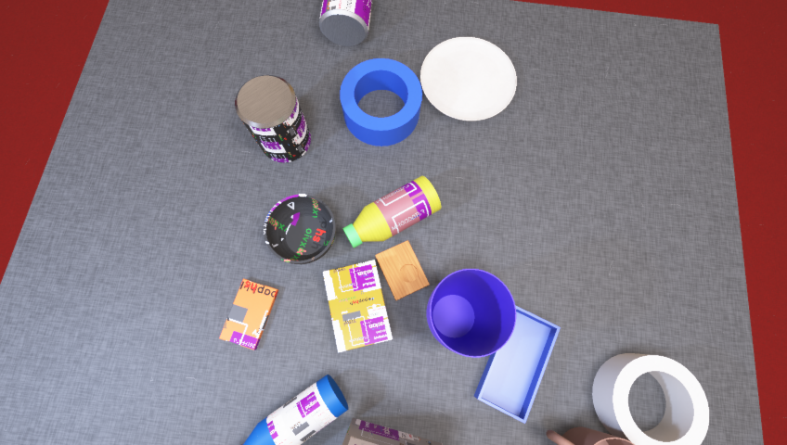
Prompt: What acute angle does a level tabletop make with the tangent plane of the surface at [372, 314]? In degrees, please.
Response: 0

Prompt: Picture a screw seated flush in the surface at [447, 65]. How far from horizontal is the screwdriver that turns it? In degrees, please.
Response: 90

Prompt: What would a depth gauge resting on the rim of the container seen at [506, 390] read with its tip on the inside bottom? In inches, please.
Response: 0.8

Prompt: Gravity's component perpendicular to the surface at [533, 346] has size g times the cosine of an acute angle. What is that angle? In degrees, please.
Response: 0

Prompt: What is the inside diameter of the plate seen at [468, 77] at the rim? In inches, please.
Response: 5.7

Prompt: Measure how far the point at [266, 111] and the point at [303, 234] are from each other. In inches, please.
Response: 6.6

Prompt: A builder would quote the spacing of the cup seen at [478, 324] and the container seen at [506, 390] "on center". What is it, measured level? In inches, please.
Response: 3.8

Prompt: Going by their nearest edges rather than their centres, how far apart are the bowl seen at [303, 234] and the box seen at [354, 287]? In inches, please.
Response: 0.7

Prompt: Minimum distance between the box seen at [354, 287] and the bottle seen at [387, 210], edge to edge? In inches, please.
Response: 0.9

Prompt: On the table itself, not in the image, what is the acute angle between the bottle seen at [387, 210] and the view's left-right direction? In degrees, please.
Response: 30

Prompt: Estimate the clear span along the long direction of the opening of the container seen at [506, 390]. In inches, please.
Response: 4.6

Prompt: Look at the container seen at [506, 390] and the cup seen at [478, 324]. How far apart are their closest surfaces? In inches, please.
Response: 1.1

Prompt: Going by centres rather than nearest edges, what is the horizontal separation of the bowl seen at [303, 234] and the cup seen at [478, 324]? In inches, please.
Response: 8.9

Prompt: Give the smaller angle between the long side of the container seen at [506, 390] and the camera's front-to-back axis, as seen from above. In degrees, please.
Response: 22

